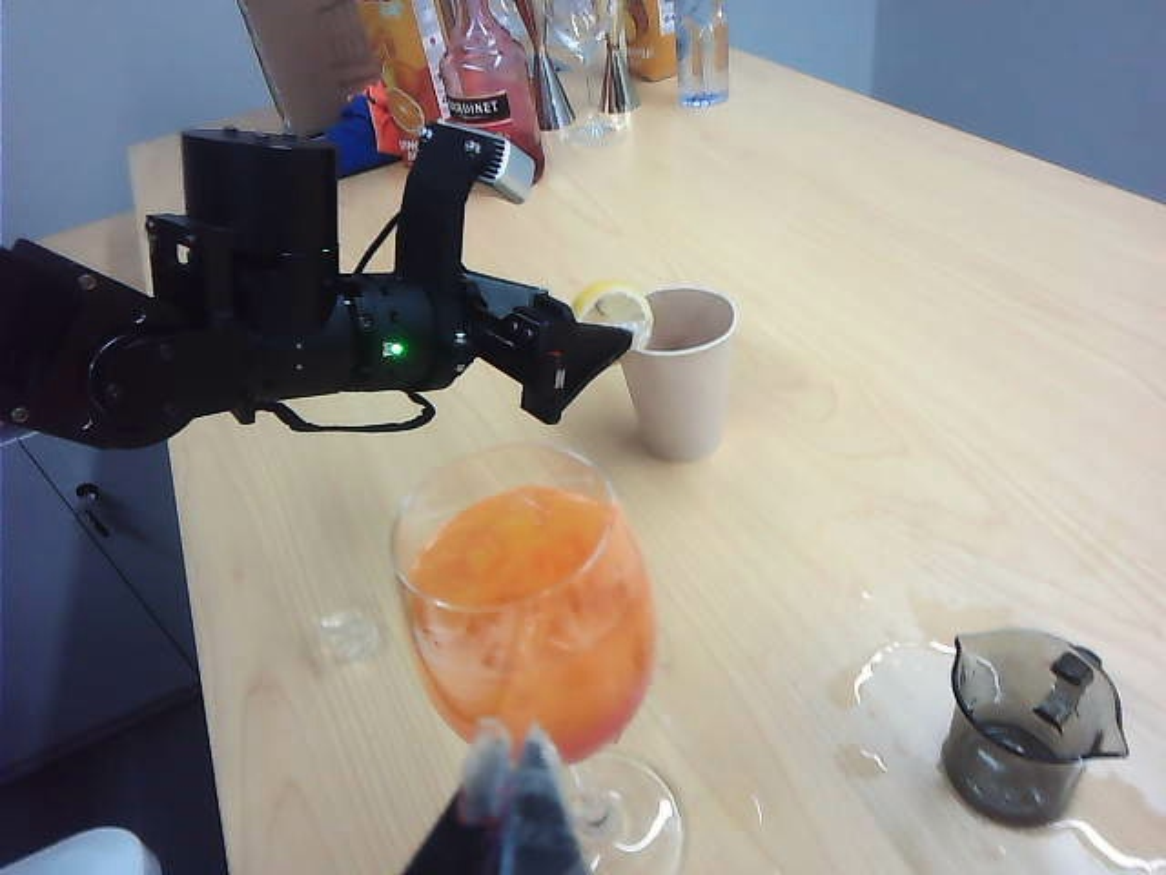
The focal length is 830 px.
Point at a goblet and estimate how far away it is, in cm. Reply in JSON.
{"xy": [527, 620], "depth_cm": 22.0}
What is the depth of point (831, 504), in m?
0.486
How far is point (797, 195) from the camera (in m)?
0.788
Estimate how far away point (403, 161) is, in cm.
95.8
